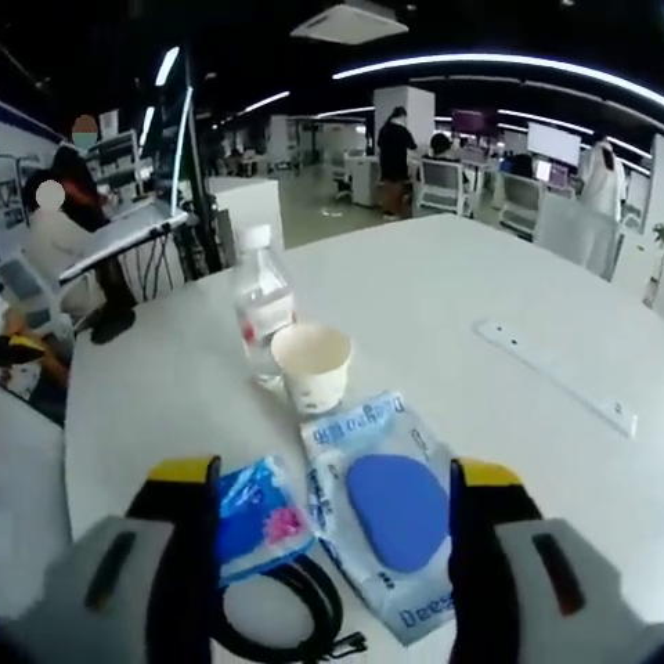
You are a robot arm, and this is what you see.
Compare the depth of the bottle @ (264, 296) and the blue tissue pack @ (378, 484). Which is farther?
the bottle
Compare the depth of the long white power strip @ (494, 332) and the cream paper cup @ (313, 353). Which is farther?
the long white power strip
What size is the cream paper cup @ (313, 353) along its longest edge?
85 mm
